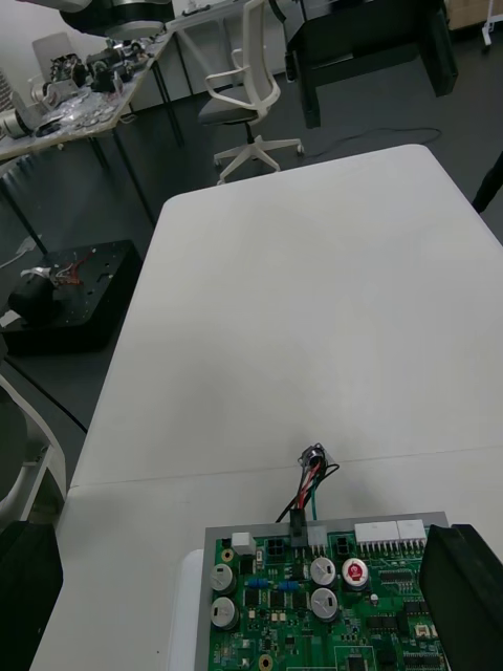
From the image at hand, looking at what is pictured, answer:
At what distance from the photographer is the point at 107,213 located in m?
2.964

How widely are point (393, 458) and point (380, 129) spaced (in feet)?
10.160

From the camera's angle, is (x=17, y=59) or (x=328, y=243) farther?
(x=17, y=59)

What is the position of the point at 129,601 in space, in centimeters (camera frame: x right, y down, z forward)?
(-13.0, 29.7, 45.7)

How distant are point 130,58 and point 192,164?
2.782ft

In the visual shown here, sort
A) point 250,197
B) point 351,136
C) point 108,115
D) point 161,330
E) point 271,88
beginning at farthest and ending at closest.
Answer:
point 351,136, point 271,88, point 108,115, point 250,197, point 161,330

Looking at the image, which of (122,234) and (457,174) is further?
(122,234)

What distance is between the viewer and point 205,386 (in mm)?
659

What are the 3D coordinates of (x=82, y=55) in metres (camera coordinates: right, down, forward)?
(-1.658, -2.860, 4.134)

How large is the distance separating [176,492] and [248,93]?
8.323 ft

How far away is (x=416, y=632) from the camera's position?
265mm

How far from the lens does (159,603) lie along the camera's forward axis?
0.449 meters

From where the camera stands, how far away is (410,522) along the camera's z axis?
305 millimetres

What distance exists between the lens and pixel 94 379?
185.3 cm

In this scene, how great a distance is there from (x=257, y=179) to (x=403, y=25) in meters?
0.865

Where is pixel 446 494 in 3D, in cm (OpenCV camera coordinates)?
(22.6, 17.7, 45.8)

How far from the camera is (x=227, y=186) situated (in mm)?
1162

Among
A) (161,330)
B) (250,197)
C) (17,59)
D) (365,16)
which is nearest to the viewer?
(365,16)

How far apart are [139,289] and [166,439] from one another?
1.334 feet

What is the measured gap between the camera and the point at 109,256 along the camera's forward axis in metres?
2.195

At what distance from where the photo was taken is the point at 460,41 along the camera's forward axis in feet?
12.795

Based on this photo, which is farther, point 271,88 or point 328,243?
point 271,88

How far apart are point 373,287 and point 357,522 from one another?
0.490m
